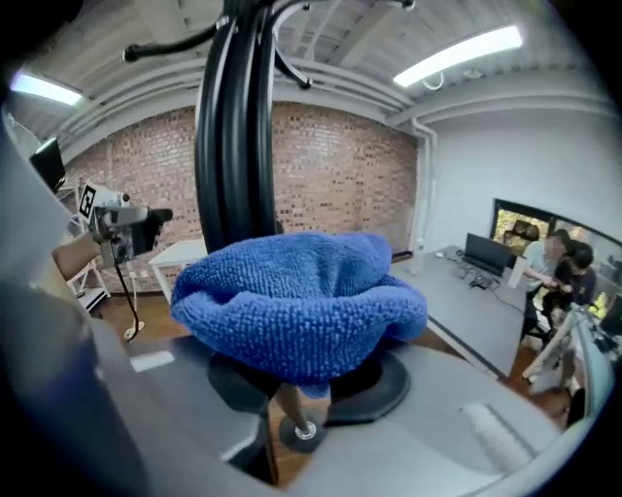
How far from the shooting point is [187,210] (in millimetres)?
1378

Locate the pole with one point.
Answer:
(233, 127)

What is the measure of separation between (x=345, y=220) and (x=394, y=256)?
1383mm

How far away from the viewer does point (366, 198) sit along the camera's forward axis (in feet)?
6.85

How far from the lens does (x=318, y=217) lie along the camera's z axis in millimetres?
1948

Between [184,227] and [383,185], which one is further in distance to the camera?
[383,185]

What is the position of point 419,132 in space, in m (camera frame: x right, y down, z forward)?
(1.679, -1.744, 1.656)

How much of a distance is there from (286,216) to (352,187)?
1.01 meters

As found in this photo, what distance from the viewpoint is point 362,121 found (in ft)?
5.55

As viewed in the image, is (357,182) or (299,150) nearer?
(299,150)

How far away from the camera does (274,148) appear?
1.51 meters

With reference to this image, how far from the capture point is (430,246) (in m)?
2.23

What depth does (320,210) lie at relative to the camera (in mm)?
1922

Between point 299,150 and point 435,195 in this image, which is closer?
point 299,150

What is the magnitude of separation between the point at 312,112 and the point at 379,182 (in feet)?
4.58

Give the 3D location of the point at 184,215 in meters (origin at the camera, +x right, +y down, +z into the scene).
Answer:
(-1.489, -0.336, 1.380)

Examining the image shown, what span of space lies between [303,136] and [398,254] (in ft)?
8.70

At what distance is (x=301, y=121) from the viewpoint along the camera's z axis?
4.889ft

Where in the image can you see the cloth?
(297,301)
